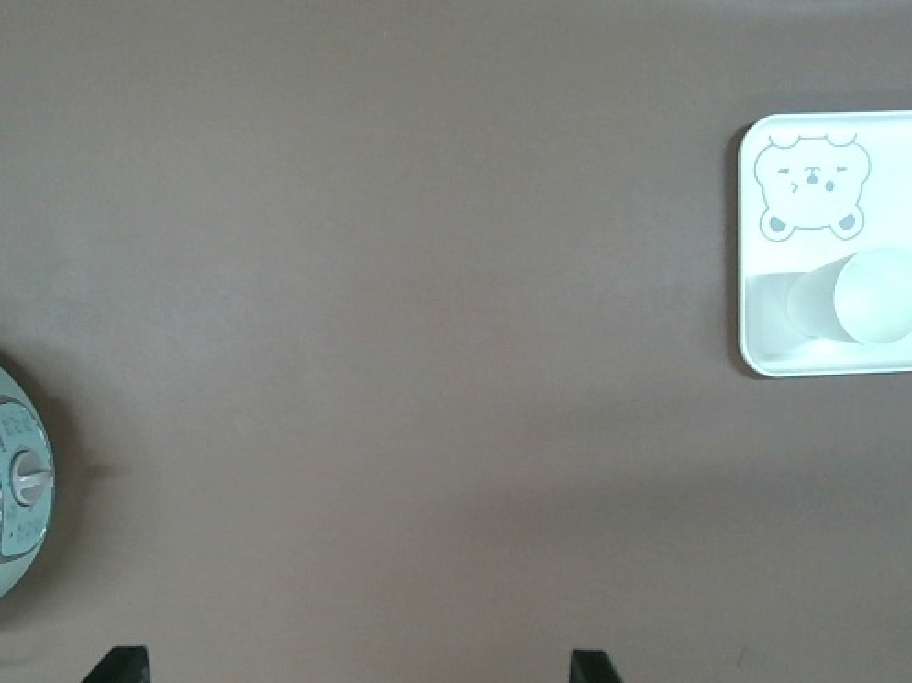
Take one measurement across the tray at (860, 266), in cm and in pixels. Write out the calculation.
Actual size ≈ 22.3 cm
Endpoints: (860, 112), (860, 373)
Size in pixels = 373 − 112 = 261 px
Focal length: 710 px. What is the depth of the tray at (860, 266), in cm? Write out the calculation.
Depth = focal length × actual size / size in pixels = 710 × 22.3 / 261 = 60.7 cm
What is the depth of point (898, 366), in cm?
62.4
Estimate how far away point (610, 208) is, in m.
0.61
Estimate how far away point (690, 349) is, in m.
0.62
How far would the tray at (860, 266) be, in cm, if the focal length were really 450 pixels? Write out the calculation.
Depth = focal length × actual size / size in pixels = 450 × 22.3 / 261 = 38.4 cm
